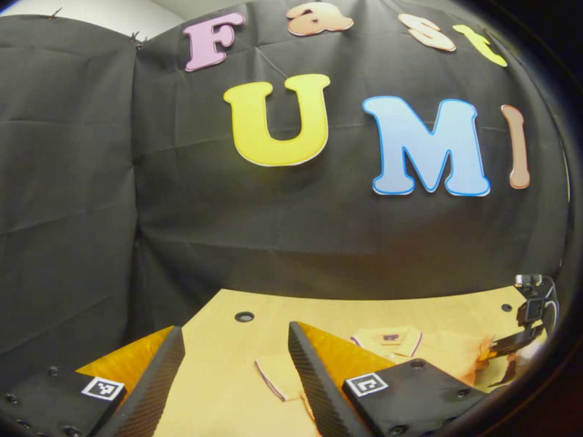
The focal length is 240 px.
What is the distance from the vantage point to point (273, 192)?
0.704m

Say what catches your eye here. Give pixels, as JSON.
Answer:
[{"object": "worktop", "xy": [220, 407]}, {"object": "shirt", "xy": [425, 351]}]

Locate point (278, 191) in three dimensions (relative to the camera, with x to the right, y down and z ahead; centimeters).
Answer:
(-3.6, -9.0, 69.9)

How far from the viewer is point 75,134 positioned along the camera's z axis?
53.0cm

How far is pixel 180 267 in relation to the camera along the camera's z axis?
0.821 meters

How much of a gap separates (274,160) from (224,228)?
301mm

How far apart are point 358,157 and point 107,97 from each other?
1018 millimetres

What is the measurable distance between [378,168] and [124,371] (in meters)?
0.684

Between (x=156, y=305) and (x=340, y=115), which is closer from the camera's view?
(x=340, y=115)

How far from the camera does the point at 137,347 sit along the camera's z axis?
0.089 metres

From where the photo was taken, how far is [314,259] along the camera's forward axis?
711 millimetres

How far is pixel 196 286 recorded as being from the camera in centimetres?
82.2

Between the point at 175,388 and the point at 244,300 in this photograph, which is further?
the point at 244,300

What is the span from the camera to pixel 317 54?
60.4cm

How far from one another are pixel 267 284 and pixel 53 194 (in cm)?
82.0

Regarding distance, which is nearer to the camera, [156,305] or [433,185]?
[433,185]

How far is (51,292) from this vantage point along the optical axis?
42.4 cm

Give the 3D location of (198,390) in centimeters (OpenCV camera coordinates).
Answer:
(-14.8, 37.3, 30.7)
